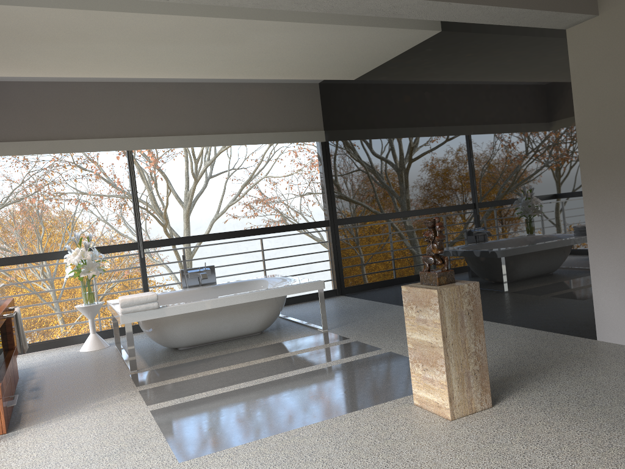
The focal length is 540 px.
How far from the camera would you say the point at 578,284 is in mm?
4125

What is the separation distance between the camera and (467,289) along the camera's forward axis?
9.58ft

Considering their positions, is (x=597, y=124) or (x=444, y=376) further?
(x=597, y=124)

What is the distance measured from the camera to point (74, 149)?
20.3 ft

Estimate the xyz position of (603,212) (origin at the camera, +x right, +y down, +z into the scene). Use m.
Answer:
(2.08, -0.12, 3.87)

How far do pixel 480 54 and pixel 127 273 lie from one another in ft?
107

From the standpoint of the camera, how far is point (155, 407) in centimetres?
361

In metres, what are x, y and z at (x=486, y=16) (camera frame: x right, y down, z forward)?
(1.13, -1.38, 3.51)

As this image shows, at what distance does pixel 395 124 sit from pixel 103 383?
3.93 meters

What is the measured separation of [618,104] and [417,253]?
2671 mm

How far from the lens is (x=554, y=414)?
110 inches

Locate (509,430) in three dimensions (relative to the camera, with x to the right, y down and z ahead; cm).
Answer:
(97, 99, 266)

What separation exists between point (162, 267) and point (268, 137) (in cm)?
261

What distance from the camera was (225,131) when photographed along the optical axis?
6980 mm

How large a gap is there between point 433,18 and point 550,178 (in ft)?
5.48

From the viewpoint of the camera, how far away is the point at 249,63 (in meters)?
5.54

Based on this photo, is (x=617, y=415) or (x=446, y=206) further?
(x=446, y=206)

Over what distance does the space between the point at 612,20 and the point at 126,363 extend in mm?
4717

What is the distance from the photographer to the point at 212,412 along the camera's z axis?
3.40m

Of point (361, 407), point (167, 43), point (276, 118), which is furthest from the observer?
point (276, 118)

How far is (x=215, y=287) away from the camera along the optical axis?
6.12 meters

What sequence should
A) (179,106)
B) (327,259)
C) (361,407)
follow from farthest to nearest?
(327,259) → (179,106) → (361,407)

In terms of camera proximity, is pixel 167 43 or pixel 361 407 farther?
pixel 167 43
